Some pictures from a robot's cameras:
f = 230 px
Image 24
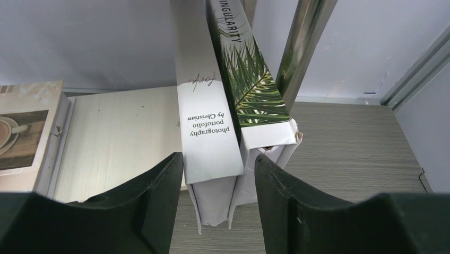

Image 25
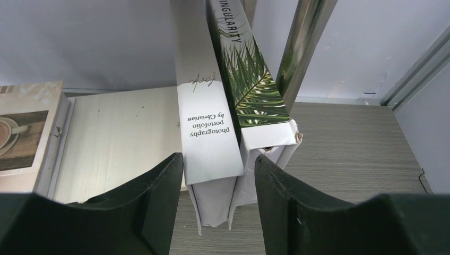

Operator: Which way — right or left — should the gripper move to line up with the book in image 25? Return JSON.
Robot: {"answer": "left"}
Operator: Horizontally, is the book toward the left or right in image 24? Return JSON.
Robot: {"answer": "left"}
